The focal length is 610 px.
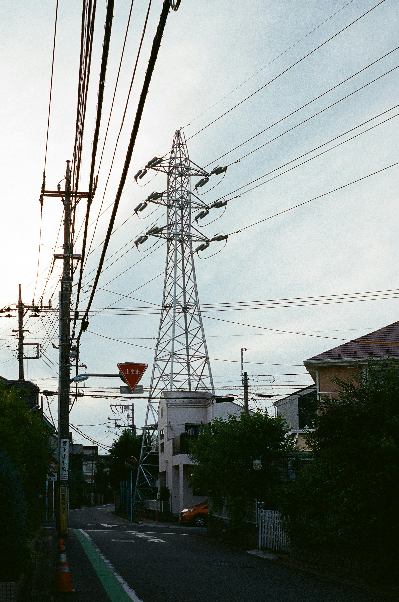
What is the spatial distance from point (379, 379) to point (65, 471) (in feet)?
32.4

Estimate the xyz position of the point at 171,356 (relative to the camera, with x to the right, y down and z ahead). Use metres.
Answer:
(-1.74, 3.37, 37.56)

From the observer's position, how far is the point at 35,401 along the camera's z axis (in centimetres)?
5724

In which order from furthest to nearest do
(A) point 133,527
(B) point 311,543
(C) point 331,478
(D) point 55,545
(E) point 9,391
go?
(A) point 133,527
(E) point 9,391
(D) point 55,545
(B) point 311,543
(C) point 331,478

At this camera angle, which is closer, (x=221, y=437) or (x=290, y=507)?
(x=290, y=507)

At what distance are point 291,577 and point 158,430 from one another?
120ft

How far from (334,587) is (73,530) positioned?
61.2ft

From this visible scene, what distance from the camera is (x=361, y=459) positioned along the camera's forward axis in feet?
38.6

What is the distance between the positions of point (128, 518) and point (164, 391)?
31.5ft

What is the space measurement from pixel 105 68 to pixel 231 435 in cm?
1573

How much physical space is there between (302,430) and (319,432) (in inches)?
258

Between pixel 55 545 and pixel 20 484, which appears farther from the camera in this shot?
pixel 55 545

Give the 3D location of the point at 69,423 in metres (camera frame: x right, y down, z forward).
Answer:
(-3.99, 3.76, 18.76)

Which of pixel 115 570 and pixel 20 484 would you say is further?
pixel 115 570

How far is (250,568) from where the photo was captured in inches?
588

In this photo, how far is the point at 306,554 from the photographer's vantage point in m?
15.3

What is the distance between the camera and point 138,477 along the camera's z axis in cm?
4557

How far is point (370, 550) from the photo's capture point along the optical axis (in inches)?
463

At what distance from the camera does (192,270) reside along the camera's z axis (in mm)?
34622

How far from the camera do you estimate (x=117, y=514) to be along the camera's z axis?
5307 centimetres

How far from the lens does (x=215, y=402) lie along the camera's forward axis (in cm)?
4420

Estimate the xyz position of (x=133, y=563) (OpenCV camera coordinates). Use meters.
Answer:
(-1.60, 6.41, 14.94)

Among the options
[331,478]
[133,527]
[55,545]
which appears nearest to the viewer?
[331,478]
